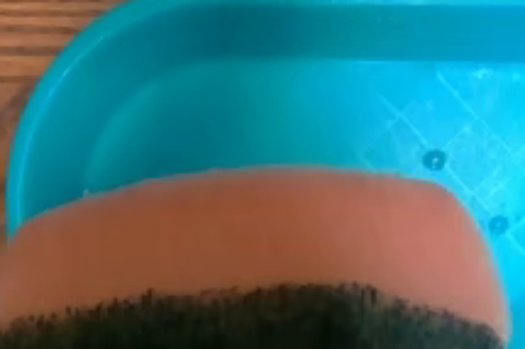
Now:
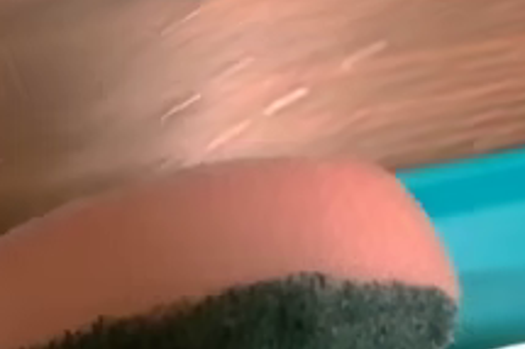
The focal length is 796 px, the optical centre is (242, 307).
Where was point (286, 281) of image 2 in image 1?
moved
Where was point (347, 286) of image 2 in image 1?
moved
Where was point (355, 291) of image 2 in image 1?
moved
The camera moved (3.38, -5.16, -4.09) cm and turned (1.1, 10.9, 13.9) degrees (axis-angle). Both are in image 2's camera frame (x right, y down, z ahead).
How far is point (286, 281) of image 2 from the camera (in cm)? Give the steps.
Same point in image 1: it moved, so can't triangulate
Estimated depth ≈ 9.2 cm
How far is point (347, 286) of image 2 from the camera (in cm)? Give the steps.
Same point in image 1: it moved, so can't triangulate
Estimated depth ≈ 9.4 cm
